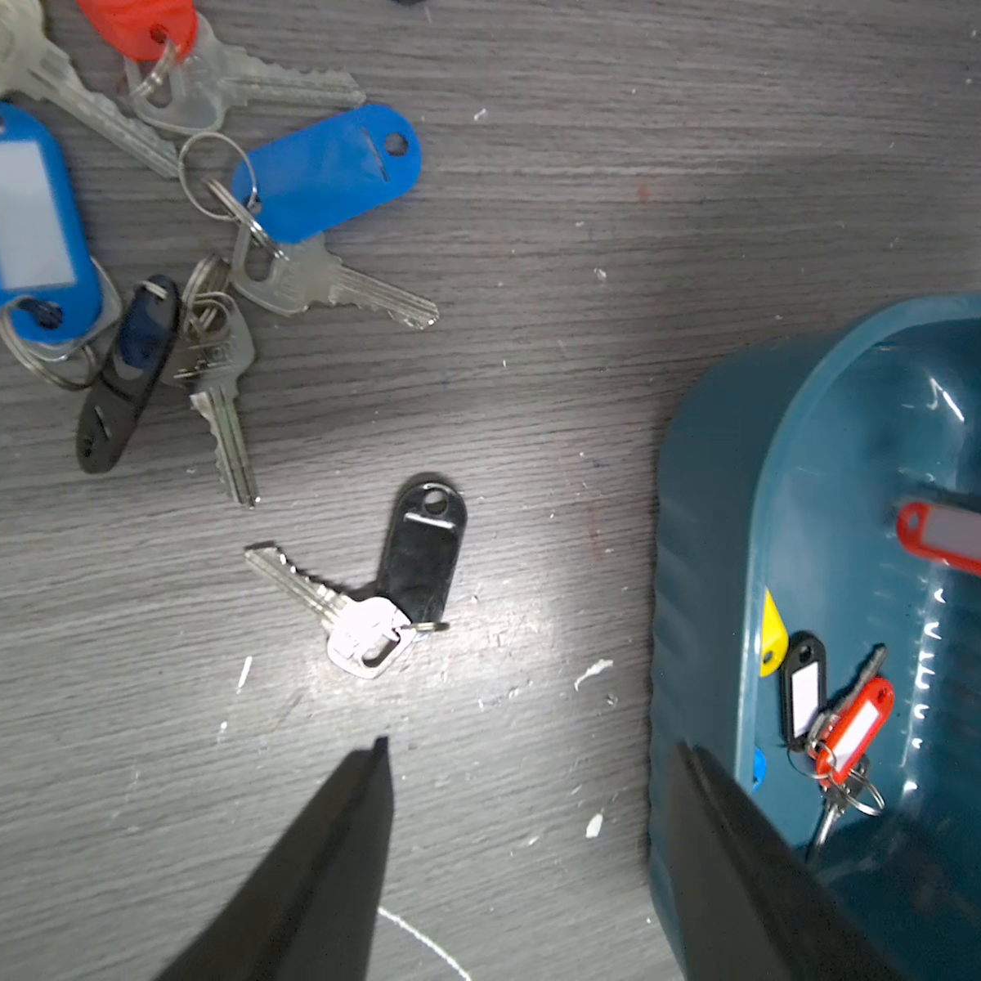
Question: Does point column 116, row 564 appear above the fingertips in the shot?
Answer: yes

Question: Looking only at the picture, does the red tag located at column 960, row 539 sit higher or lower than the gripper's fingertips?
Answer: higher

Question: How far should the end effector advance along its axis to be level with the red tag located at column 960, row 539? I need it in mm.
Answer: 98 millimetres

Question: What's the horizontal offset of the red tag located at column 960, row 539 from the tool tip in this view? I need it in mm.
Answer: right 154 millimetres

